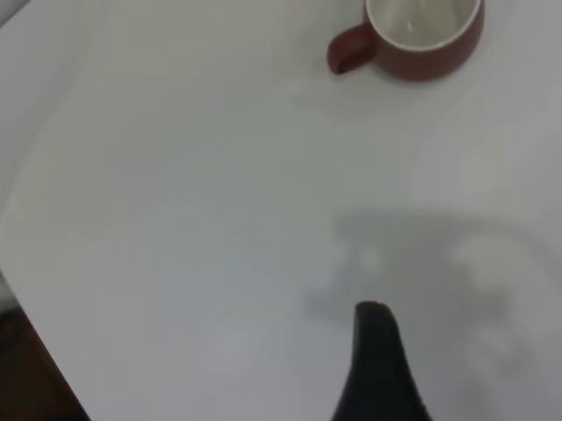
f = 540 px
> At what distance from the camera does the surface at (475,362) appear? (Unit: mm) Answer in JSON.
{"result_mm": 453}
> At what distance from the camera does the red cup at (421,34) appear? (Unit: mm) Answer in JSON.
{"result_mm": 452}
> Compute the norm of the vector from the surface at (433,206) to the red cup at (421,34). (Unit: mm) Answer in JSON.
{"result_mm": 143}
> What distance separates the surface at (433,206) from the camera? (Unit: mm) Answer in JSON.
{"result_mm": 465}
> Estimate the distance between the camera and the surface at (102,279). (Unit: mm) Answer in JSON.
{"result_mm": 542}
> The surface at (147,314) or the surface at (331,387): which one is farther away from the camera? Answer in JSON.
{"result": "surface at (147,314)"}
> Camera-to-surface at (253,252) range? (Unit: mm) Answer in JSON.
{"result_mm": 504}
